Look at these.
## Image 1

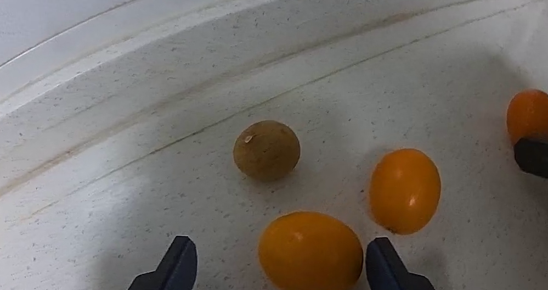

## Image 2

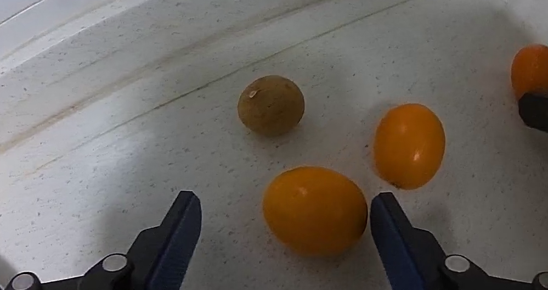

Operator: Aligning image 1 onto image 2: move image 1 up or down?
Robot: Up.
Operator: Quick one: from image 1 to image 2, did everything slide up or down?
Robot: Up.
